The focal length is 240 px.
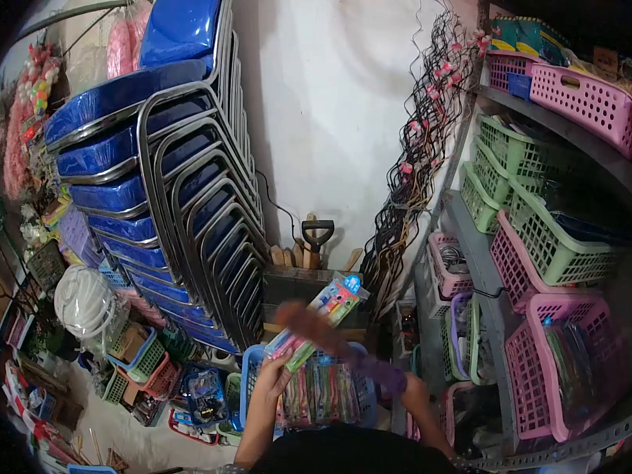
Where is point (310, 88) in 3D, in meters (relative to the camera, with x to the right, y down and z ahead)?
(-0.026, -0.532, 0.751)

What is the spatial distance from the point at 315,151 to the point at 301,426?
0.997 meters

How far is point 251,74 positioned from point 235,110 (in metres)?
0.210

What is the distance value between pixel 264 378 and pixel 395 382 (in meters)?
0.278

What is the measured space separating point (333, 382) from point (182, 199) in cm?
74.3

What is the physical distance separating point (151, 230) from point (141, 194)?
8.6 centimetres

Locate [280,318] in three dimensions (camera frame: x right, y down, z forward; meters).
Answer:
(-0.071, 0.159, 0.451)

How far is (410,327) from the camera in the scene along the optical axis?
4.029ft

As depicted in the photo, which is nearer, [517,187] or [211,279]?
[517,187]

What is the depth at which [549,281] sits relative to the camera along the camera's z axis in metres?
0.328

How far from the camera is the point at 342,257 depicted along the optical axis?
4.095 feet

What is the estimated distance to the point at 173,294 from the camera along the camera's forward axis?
2.295ft

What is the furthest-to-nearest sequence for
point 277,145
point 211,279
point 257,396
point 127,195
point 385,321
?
point 385,321, point 277,145, point 211,279, point 257,396, point 127,195

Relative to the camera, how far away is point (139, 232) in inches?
16.40

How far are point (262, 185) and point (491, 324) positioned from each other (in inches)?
38.09

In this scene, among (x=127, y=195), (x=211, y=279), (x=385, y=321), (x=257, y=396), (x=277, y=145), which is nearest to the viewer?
(x=127, y=195)

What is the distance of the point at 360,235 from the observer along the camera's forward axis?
1155mm

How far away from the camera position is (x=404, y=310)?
4.570 ft

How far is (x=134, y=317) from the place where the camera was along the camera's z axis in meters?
1.005

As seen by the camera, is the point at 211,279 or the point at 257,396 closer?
the point at 257,396

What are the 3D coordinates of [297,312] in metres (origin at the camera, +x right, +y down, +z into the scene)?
(-0.036, 0.144, 0.446)

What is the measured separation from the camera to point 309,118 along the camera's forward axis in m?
0.828

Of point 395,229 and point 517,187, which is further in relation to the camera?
point 395,229
